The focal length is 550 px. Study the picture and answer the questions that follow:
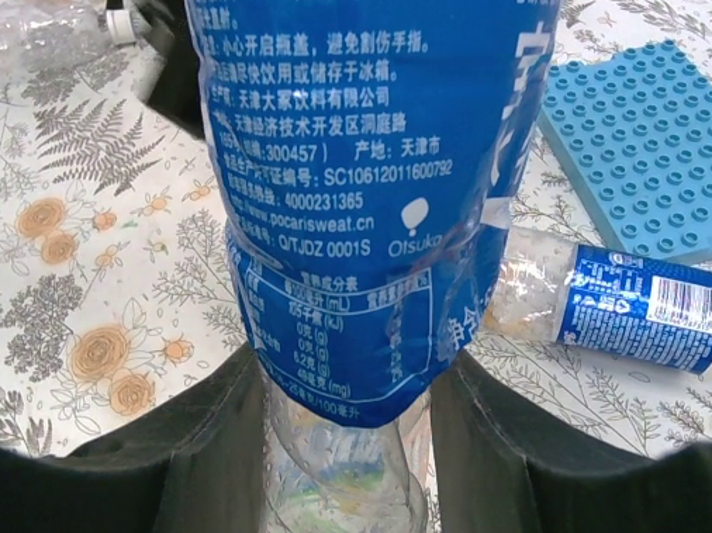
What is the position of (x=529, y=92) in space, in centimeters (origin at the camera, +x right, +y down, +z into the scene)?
(2.5, -2.5, 8.0)

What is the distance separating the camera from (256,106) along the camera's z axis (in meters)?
0.065

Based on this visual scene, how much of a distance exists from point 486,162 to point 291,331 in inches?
1.39

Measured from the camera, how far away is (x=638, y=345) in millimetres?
288

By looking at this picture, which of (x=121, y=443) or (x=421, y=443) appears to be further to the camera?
(x=421, y=443)

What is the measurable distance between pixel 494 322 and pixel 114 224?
296mm

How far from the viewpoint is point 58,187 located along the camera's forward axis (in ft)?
1.508

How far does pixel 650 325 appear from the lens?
282 millimetres

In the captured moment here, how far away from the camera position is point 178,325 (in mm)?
373

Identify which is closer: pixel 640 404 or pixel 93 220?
pixel 640 404

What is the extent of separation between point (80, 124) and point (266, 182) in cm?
50.7

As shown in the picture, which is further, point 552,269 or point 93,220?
point 93,220

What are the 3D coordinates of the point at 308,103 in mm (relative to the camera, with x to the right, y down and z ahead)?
(-5, -18, 63)

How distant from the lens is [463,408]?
0.309 ft

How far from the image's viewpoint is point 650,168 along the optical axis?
1.237ft

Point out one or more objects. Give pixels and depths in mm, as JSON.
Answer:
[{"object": "blue-labelled bottle", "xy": [373, 141], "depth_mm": 65}]

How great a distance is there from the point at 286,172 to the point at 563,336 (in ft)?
0.893

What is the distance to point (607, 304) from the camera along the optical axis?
11.39 inches
